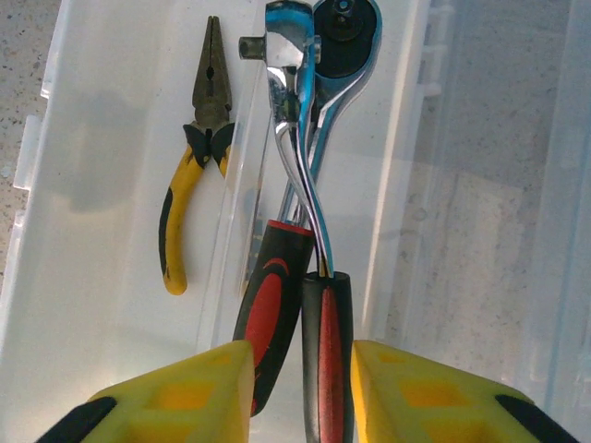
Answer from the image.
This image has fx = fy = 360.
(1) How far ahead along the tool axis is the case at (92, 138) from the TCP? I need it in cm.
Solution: approx. 10.5 cm
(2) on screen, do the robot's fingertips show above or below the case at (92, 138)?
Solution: below
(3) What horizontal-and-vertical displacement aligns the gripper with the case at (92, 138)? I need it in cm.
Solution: left by 10.0 cm, up by 3.3 cm
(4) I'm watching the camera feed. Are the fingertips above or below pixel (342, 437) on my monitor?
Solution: above
